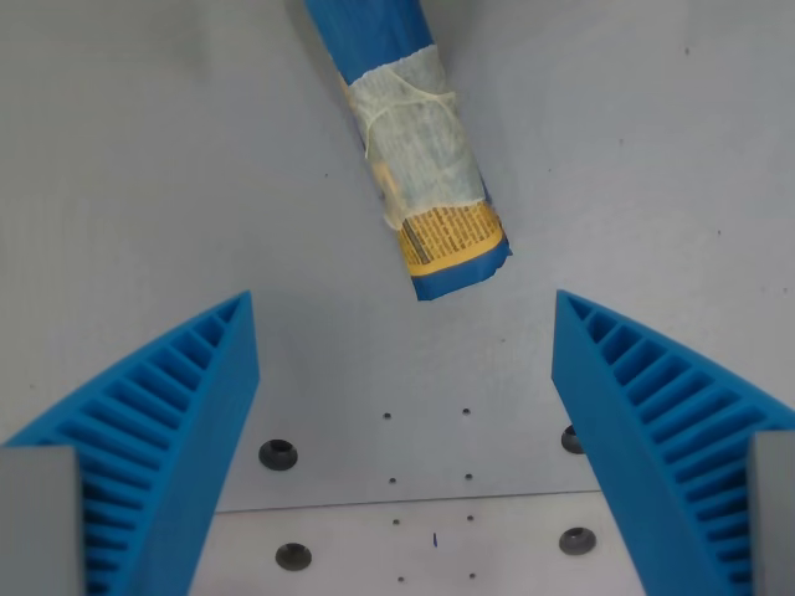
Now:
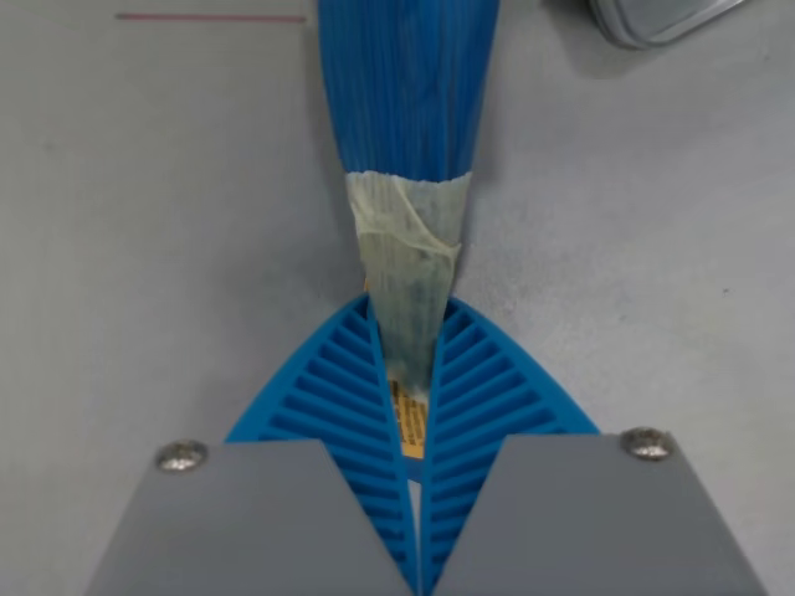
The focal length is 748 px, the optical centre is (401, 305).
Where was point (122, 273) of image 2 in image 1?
[188, 169]
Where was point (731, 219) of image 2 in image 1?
[620, 83]
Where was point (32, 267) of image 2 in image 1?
[125, 170]
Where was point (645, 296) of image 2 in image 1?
[566, 149]
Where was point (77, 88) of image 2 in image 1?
[148, 33]
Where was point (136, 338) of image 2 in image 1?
[201, 219]
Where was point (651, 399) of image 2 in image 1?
[582, 231]
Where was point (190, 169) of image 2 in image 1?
[230, 85]
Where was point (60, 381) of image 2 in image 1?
[150, 258]
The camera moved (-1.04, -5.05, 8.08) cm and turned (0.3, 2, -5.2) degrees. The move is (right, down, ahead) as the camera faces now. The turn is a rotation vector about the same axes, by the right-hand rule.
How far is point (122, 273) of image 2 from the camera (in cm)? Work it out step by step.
Same point in image 1: (188, 169)
Lens distortion: small
Without the rotation = (188, 169) rotated by (-0.3, -2, 5.2) degrees = (173, 152)
Shift in y = 152 - 273 = -121 px
Pixels from centre = 152 - 305 = -153 px
Depth = (focal length * move down - pixels from centre * move ahead) / shift = (748 * (-5.05) - (-153) * 8.08) / (-121) = (-3777.4 - (-1236.24)) / (-121) = -2541.16 / (-121) = 21.0 cm
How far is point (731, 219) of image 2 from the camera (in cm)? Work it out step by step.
Same point in image 1: (620, 83)
Lens distortion: small
Without the rotation = (620, 83) rotated by (-0.3, -2, 5.2) degrees = (610, 109)
Shift in x = 610 - 731 = -121 px
Pixels from centre = 610 - 401 = 209 px
Depth = (focal length * move right - pixels from centre * move ahead) / shift = (748 * (-1.04) - 209 * 8.08) / (-121) = (-777.92 - 1688.72) / (-121) = -2466.64 / (-121) = 20.4 cm
